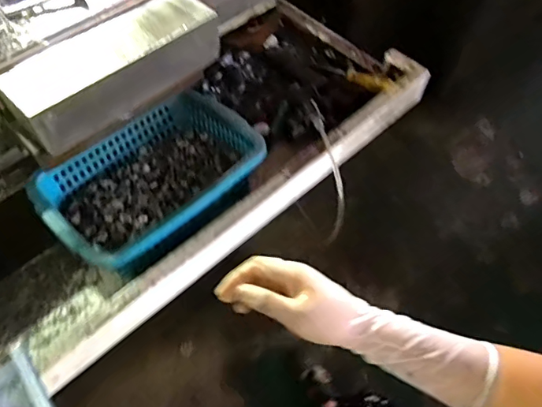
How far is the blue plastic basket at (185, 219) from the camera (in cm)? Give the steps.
Endpoints: (62, 243), (241, 116)
Real span: about 37.1 cm
Apparent span = sqrt((241 - 62)^2 + (243 - 116)^2) = 219 px
Focal length: about 490 px
Depth = focal length * real span / apparent span = 490 * 37.1 / 219 = 83.0 cm
